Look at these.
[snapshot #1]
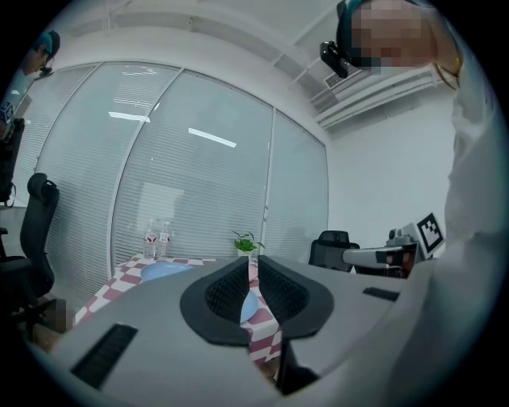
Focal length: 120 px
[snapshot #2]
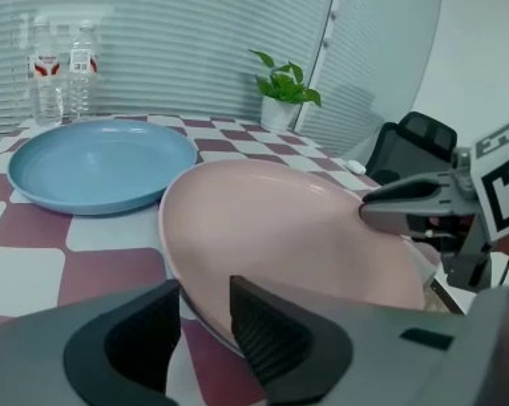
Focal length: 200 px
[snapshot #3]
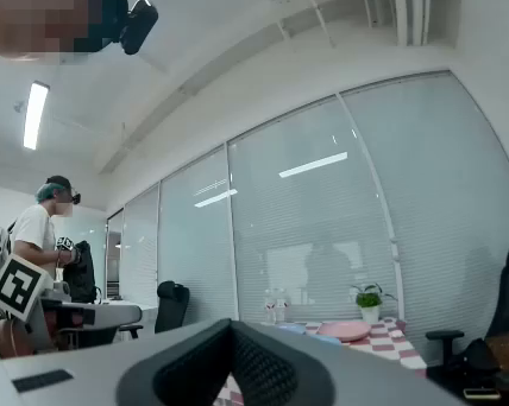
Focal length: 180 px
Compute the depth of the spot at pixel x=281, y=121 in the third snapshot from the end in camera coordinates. roughly 48.6 in
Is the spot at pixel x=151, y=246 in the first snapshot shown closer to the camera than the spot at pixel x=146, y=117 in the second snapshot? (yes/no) no
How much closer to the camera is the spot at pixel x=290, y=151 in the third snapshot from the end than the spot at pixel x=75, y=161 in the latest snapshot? 52.6 in
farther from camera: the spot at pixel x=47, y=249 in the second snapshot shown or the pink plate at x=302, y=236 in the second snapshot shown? the pink plate at x=302, y=236 in the second snapshot shown
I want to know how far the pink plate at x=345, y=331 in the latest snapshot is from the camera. roughly 27.5 in
